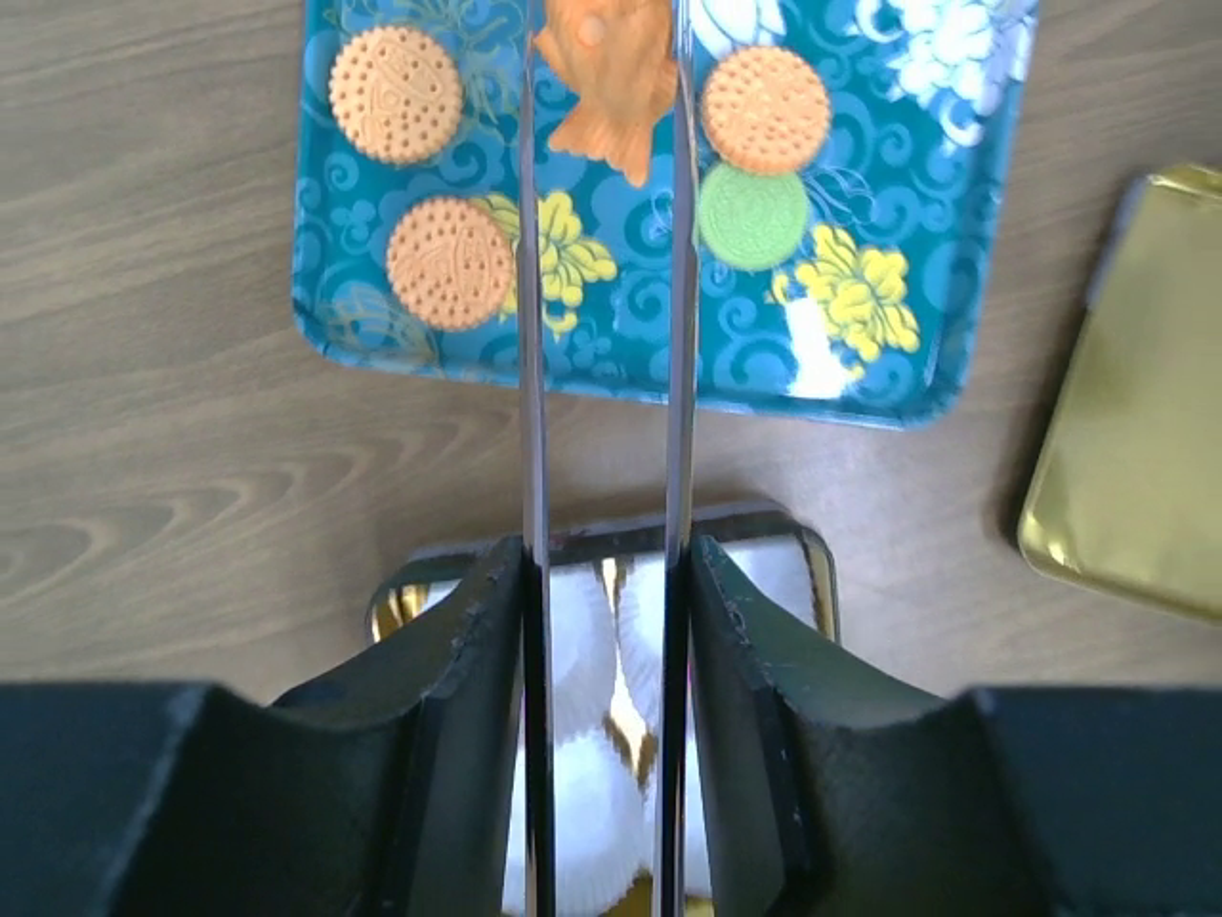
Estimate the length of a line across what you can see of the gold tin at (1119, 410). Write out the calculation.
Real span ≈ 16.6 cm
Endpoints: (1119, 213), (1119, 593)
Span in the image = 593 − 213 = 380 px
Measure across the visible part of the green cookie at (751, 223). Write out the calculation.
Real span ≈ 3.6 cm
Endpoints: (745, 270), (758, 176)
Span in the image = √((758 − 745)² + (270 − 176)²) = 95 px
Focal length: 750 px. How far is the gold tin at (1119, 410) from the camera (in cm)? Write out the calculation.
Distance from the camera = focal length × real span ÷ span in the image = 750 × 16.6 ÷ 380 = 32.8 cm
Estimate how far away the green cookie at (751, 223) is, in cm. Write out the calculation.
Distance from the camera = focal length × real span ÷ span in the image = 750 × 3.6 ÷ 95 = 28.4 cm
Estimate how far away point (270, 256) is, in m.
0.290
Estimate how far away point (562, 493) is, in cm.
31.3
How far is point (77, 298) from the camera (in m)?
0.288
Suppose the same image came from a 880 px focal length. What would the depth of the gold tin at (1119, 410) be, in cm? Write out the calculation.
Distance from the camera = focal length × real span ÷ span in the image = 880 × 16.6 ÷ 380 = 38.4 cm
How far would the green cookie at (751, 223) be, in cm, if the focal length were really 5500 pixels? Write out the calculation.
Distance from the camera = focal length × real span ÷ span in the image = 5500 × 3.6 ÷ 95 = 208.4 cm
